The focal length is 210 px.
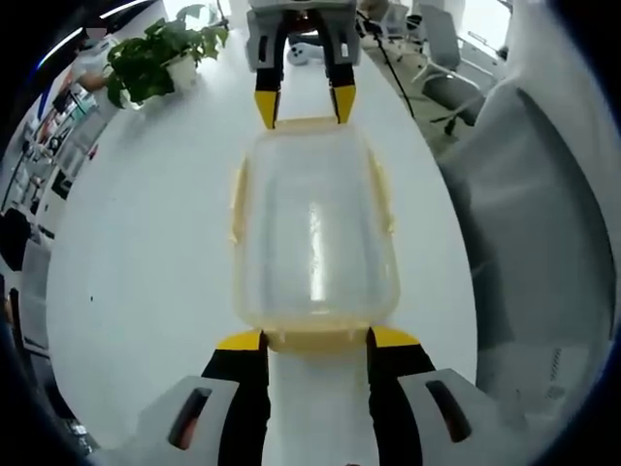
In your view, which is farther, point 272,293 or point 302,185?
point 302,185

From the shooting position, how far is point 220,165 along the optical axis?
0.854 ft

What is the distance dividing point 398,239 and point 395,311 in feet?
0.24

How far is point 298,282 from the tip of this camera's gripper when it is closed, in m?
0.07

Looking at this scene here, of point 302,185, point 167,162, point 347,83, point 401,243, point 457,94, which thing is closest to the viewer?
point 347,83

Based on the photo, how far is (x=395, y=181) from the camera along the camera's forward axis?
23.5 cm

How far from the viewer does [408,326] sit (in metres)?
0.17

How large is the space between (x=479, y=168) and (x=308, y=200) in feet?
0.75

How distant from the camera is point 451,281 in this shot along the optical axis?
0.18m

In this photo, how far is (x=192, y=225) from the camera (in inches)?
8.86

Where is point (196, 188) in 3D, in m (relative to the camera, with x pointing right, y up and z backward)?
(-0.166, 0.062, -0.247)

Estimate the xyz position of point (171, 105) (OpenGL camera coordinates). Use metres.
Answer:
(-0.402, 0.356, -0.381)

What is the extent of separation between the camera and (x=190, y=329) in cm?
17.7

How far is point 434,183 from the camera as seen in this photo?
23.2 centimetres

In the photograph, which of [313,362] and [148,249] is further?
[148,249]

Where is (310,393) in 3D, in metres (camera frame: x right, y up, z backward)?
(-0.005, -0.151, -0.151)

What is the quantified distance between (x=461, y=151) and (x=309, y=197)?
22.0 cm

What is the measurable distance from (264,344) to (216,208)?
0.627ft

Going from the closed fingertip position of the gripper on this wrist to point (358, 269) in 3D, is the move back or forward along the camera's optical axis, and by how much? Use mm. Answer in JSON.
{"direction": "forward", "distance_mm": 72}

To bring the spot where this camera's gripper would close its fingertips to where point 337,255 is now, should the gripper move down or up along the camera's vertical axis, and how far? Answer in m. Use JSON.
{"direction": "up", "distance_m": 0.028}

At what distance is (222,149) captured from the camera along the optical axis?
0.897 ft

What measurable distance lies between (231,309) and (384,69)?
2637 mm

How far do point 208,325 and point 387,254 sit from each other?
202 mm

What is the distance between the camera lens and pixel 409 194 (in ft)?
0.74

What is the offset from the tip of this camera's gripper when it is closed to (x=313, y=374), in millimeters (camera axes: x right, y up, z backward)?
(1, -80, -35)

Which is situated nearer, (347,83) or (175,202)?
(347,83)

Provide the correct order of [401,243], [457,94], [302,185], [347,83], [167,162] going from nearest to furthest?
1. [347,83]
2. [401,243]
3. [302,185]
4. [167,162]
5. [457,94]
